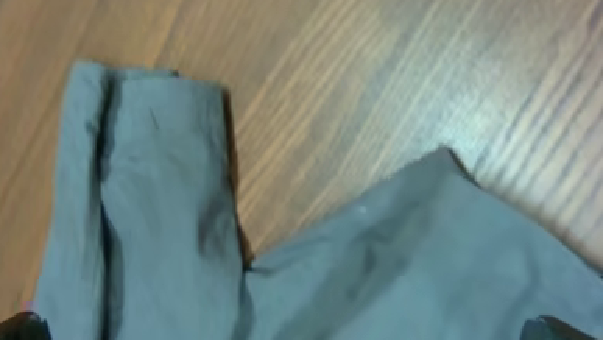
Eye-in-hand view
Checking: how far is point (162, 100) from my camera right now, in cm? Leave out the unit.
40.7
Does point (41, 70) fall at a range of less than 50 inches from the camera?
yes
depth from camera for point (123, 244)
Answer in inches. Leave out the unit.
16.3
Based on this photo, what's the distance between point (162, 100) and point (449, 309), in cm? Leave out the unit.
26.5
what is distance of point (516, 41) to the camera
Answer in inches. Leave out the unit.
12.3
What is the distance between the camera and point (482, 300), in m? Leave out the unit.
0.314
